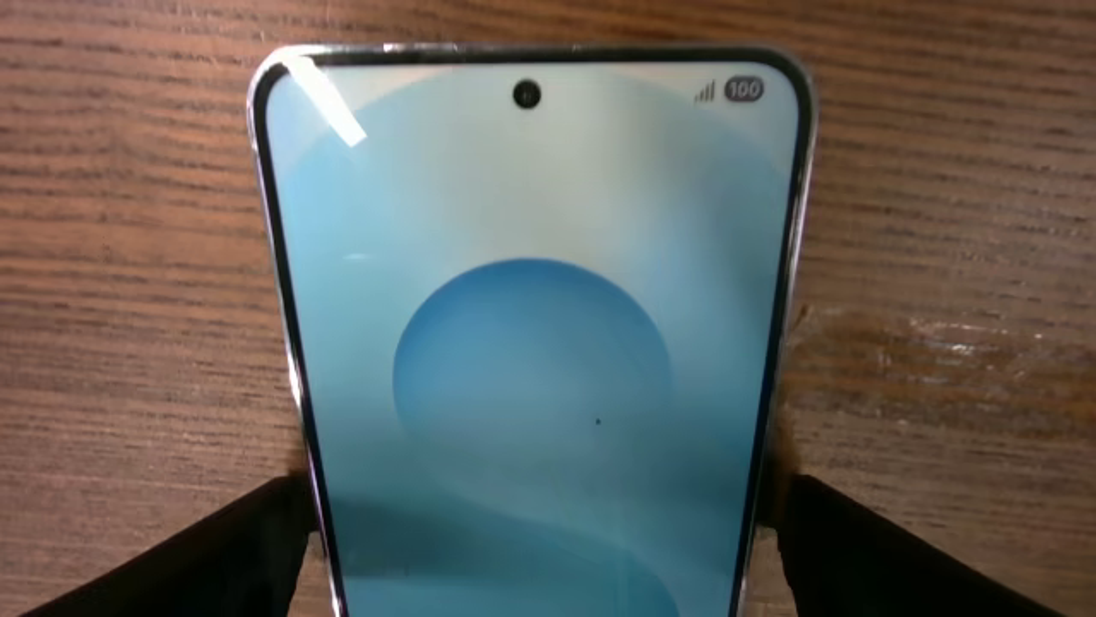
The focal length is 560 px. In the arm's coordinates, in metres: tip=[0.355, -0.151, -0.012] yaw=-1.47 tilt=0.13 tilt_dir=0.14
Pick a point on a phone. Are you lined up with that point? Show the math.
Phone: pixel (535, 199)
Spot straight below the gripper: (543, 506)
Gap right in the picture ≈ -0.002 m
Gap up in the picture ≈ 0.052 m
Picture right, in the arm's axes = (cos(yaw), sin(yaw)) = (cos(-1.47), sin(-1.47)) = (0.101, -0.995)
Picture up, in the arm's axes = (-sin(yaw), cos(yaw)) = (0.995, 0.101)
Move = gap right * picture right + gap up * picture up = -0.002 * (0.101, -0.995) + 0.052 * (0.995, 0.101) = (0.052, 0.007) m
New position = tip + move = (0.355, -0.151) + (0.052, 0.007) = (0.407, -0.144) m
Distance to move = sqrt(0.052^2 + 0.007^2) = 0.052 m
Lined up (within 0.02 m)? 0.052 >= 0.02, so no
